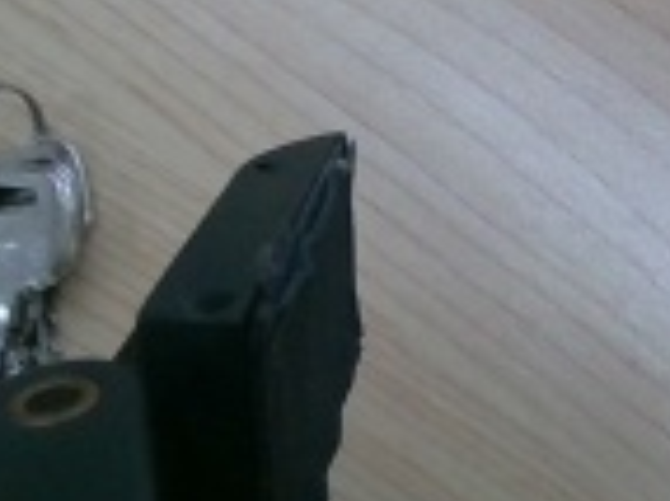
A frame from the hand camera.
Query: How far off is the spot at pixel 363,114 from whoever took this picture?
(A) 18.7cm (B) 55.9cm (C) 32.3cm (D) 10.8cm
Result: A
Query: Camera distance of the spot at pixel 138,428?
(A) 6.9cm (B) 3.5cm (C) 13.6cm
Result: A
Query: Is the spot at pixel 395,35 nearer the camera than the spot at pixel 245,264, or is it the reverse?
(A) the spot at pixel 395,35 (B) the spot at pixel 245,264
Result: B
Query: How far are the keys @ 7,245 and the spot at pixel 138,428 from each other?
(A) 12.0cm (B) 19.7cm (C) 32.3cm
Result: A
